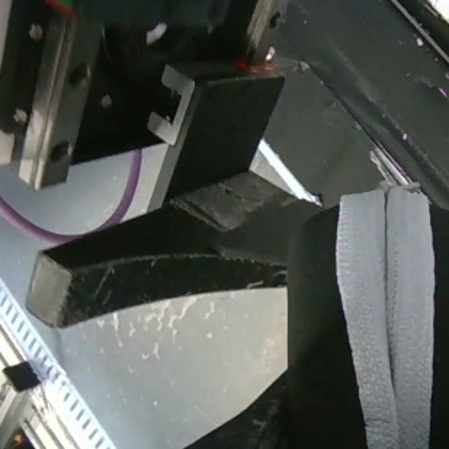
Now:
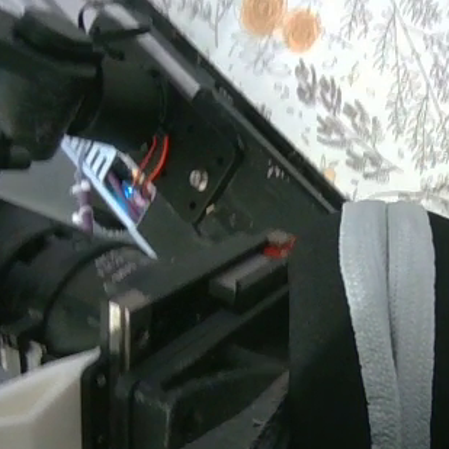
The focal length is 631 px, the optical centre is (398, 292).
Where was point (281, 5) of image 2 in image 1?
out of view
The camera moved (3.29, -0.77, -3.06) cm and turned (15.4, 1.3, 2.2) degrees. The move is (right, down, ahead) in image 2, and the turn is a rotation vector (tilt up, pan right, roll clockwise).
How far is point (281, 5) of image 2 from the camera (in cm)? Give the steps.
In image 1: out of view, so can't triangulate
Estimated depth ≈ 43.4 cm
